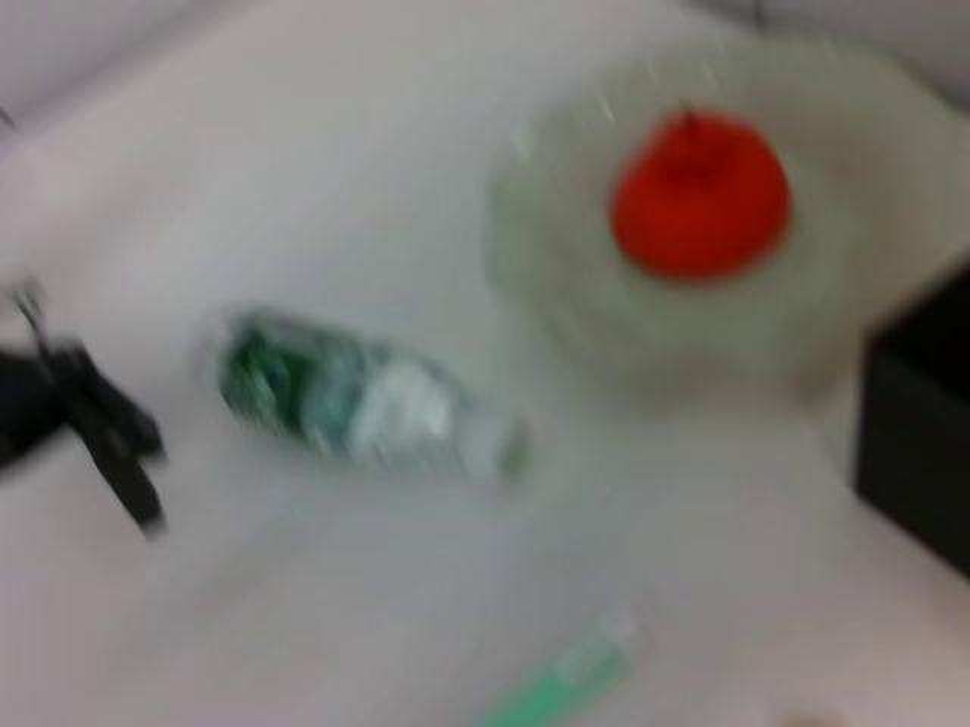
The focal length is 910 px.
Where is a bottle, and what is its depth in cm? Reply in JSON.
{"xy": [361, 400], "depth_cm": 42.0}
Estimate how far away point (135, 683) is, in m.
0.423
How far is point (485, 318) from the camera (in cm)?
50.6
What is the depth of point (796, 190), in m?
0.480
